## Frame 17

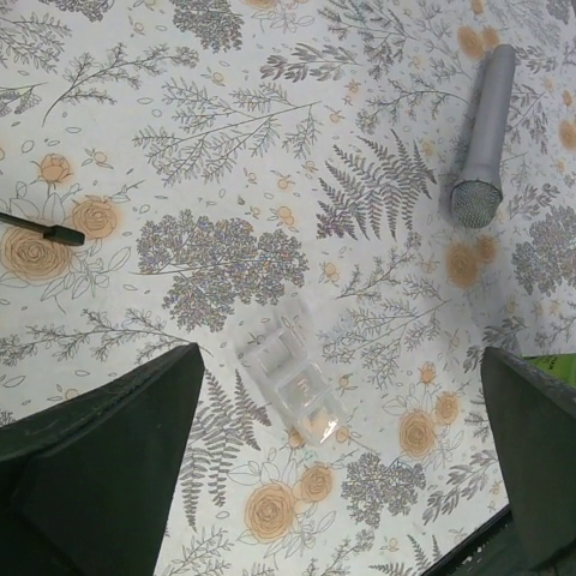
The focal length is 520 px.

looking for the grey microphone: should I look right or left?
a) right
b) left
a) right
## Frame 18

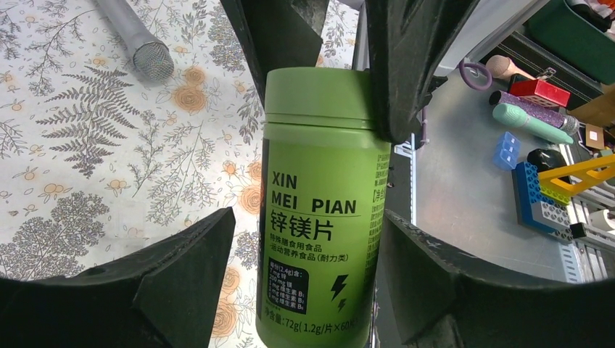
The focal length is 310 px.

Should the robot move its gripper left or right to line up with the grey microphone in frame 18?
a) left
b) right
a) left
